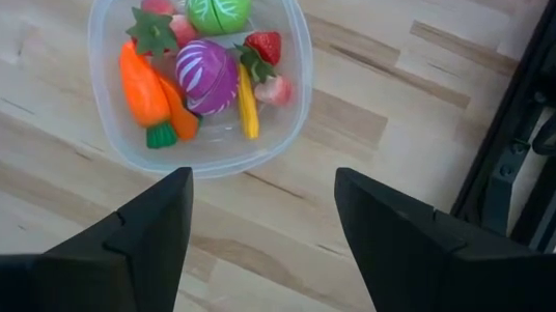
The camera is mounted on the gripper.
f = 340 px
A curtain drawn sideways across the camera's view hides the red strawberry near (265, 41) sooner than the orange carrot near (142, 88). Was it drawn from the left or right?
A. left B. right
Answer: B. right
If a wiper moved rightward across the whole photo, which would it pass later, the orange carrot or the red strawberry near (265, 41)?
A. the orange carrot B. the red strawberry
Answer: B. the red strawberry
